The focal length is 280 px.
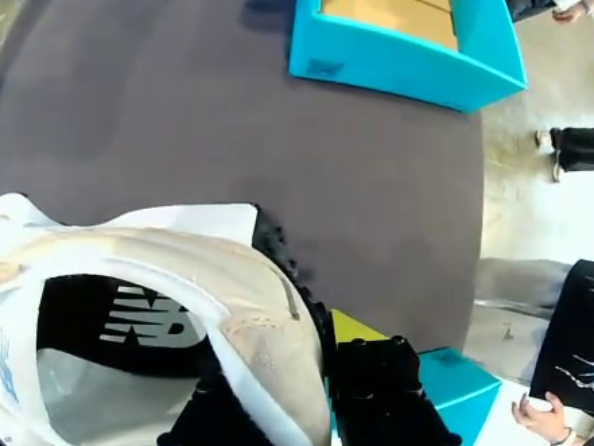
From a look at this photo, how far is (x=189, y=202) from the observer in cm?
33.8

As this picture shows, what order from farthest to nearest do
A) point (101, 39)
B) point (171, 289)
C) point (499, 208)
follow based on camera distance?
point (499, 208) → point (101, 39) → point (171, 289)

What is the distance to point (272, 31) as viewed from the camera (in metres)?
0.337

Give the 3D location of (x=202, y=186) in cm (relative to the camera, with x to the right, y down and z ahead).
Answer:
(-11.8, -4.4, 34.0)

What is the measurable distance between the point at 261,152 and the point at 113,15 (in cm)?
36.0

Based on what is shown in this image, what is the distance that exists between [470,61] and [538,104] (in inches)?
80.97

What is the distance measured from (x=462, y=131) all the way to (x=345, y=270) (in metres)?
0.296

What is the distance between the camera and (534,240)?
1.409 metres

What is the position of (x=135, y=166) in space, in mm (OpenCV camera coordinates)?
(-213, -71, 323)

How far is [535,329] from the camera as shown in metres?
0.450

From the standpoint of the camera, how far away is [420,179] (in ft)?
1.254

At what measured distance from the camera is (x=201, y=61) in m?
0.326

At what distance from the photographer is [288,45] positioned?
0.341 m

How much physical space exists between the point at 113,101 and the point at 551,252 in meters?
2.458

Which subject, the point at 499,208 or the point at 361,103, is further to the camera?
the point at 499,208

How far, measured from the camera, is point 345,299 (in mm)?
376

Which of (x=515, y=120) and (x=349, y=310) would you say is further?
(x=515, y=120)
